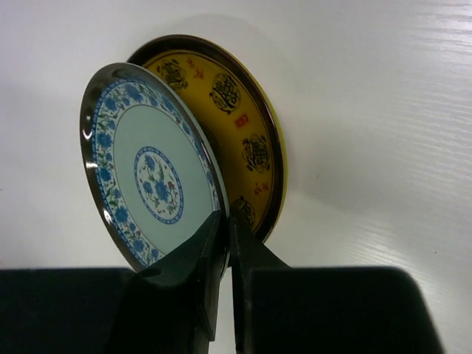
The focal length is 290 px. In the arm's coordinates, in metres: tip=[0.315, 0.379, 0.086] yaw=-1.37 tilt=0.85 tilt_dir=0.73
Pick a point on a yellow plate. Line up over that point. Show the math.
Yellow plate: pixel (231, 108)
Going straight down, the gripper lands at: (252, 204)
Error right in the image ≈ -0.011 m
Error up in the image ≈ 0.055 m
Image right, in the arm's axes = (cos(yaw), sin(yaw)) = (cos(-1.37), sin(-1.37)) = (0.199, -0.980)
Image up, in the arm's axes = (-sin(yaw), cos(yaw)) = (0.980, 0.199)
Move = error right × image right + error up × image up = -0.011 × (0.199, -0.980) + 0.055 × (0.980, 0.199) = (0.052, 0.022) m
New position = tip + move = (0.315, 0.379) + (0.052, 0.022) = (0.367, 0.401) m
Length of the move = √(0.052² + 0.022²) = 0.056 m
Lined up to begin with (within 0.02 m)? 0.056 ≥ 0.02, so no
